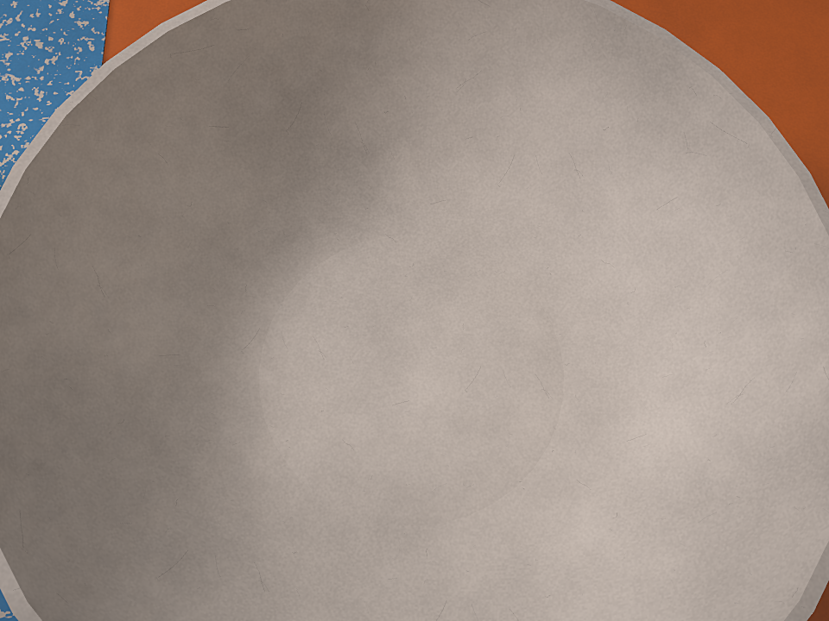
<question>what depth is the bowl at (413, 327) at
Tell me briefly.</question>
<answer>The depth of the bowl at (413, 327) is 0.22 meters.</answer>
<question>what depth is the point at (189, 273) at
Tell me briefly.</question>
<answer>The depth of the point at (189, 273) is 0.22 meters.</answer>
<question>what depth is the point at (323, 168) at
Tell me briefly.</question>
<answer>The depth of the point at (323, 168) is 0.23 meters.</answer>
